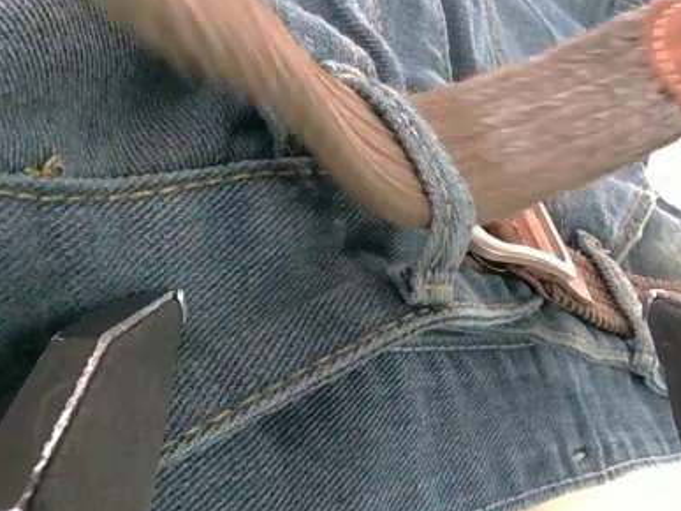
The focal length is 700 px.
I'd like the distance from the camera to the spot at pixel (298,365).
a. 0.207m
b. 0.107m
b.
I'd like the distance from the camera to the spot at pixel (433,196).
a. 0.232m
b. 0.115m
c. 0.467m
b.
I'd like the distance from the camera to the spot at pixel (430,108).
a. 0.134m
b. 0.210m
a.
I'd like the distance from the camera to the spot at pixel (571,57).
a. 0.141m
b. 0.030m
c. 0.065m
a.
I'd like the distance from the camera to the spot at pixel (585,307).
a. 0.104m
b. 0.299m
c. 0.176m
c.
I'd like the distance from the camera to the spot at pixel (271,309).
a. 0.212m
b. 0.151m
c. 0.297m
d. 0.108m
d.
